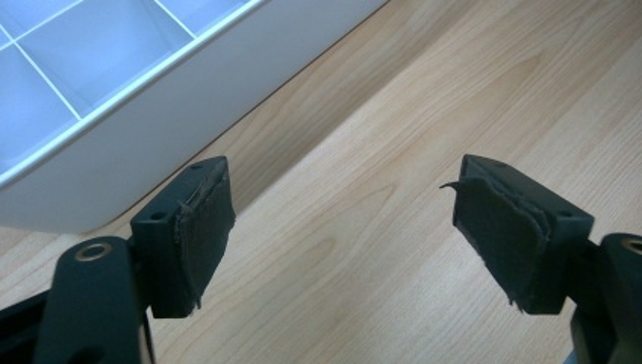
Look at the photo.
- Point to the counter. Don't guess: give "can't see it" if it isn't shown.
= (423, 114)
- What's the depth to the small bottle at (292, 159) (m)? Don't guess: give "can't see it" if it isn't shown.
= can't see it
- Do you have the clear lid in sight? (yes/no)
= No.
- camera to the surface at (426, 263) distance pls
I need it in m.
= 0.181
